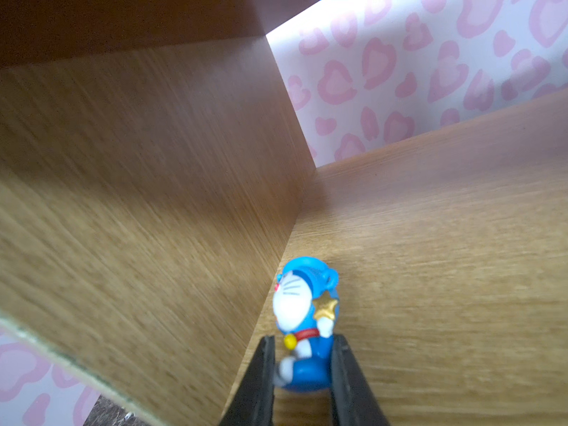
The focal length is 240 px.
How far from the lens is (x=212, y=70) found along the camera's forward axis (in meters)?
0.157

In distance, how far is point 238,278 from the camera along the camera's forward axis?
0.462 ft

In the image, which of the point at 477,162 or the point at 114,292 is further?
the point at 477,162

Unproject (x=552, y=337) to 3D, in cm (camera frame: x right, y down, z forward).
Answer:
(9.6, 4.1, 7.7)

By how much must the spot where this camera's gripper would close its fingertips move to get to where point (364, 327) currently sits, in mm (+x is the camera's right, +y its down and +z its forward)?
(32, 1, 18)

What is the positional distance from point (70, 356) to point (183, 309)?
0.038m

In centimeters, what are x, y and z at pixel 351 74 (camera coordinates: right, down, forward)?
(11.1, -21.1, 38.2)

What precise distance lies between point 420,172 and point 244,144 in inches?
5.66

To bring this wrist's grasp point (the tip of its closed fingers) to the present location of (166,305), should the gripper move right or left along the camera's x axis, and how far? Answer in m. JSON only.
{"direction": "left", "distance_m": 0.055}

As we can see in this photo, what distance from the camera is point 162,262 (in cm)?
10.3

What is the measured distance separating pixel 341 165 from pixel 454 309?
0.195 metres

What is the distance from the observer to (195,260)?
0.118 meters

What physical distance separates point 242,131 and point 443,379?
16.9 cm

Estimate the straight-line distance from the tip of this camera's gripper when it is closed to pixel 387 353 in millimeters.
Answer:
38

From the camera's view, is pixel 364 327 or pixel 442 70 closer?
pixel 364 327

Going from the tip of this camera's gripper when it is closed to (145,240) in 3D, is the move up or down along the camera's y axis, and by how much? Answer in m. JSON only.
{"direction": "up", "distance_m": 0.041}

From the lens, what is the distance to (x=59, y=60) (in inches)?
3.38

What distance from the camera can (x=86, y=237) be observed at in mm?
82

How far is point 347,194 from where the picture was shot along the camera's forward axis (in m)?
0.217

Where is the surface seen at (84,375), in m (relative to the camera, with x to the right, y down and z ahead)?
(-0.060, 0.046, 0.076)

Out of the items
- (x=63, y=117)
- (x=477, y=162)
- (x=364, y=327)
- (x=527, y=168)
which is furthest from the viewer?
(x=477, y=162)

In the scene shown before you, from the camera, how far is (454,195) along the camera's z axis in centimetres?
15.3

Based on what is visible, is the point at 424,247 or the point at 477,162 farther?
the point at 477,162

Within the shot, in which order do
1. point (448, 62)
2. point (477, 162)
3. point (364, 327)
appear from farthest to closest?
point (448, 62) → point (477, 162) → point (364, 327)

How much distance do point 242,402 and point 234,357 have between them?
0.068 meters

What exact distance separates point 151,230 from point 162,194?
0.016m

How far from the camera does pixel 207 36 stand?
152 mm
